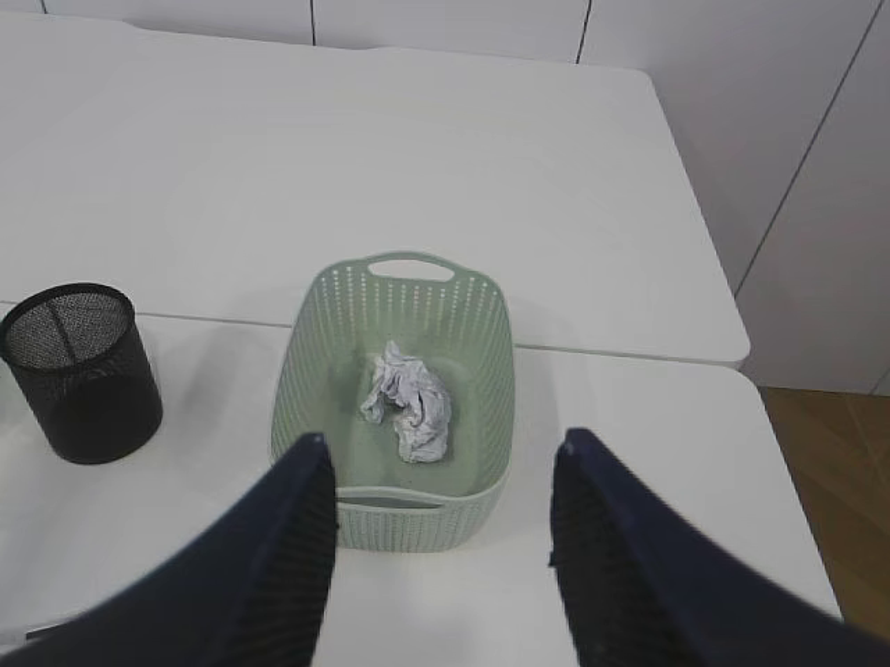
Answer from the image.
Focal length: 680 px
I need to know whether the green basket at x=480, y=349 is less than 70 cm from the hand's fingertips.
yes
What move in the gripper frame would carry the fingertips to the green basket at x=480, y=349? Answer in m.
Using the gripper's own axes, the move from the fingertips to the green basket at x=480, y=349 is 0.039 m to the right, 0.190 m down and 0.394 m forward.
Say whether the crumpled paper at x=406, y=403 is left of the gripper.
yes
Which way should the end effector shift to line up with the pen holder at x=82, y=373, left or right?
Left!
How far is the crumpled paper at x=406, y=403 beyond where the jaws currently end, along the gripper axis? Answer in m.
Roughly 0.321 m ahead of the tips.
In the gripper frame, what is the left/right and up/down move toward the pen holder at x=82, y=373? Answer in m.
In gripper coordinates, pointing the fingers straight at the pen holder at x=82, y=373 calls for a shift of 0.222 m to the left and 0.145 m down.
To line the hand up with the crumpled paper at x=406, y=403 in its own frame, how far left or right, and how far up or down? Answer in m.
You'd move 0.020 m to the left and 0.195 m down.
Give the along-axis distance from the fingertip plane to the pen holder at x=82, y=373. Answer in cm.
Roughly 28.6 cm ahead of the tips.
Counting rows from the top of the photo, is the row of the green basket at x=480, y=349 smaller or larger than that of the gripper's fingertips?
The row number is smaller for the green basket at x=480, y=349.
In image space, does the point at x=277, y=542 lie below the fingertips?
Yes.
